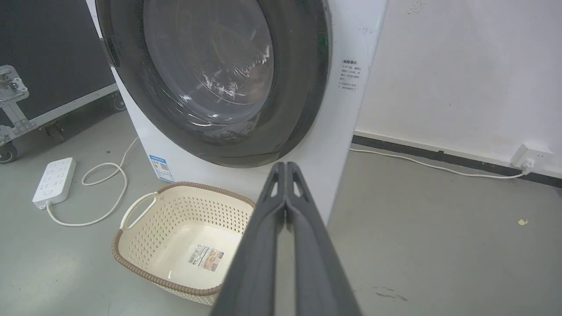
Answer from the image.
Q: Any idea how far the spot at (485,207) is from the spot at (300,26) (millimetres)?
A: Straight line: 889 mm.
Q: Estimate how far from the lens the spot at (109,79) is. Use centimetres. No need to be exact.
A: Roughly 109 cm.
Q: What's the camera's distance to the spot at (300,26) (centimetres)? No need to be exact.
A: 29 cm, roughly.
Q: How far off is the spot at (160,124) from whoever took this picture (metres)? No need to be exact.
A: Looks like 0.53 m.
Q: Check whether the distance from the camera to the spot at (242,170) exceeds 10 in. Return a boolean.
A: true
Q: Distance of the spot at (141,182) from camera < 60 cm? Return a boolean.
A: false
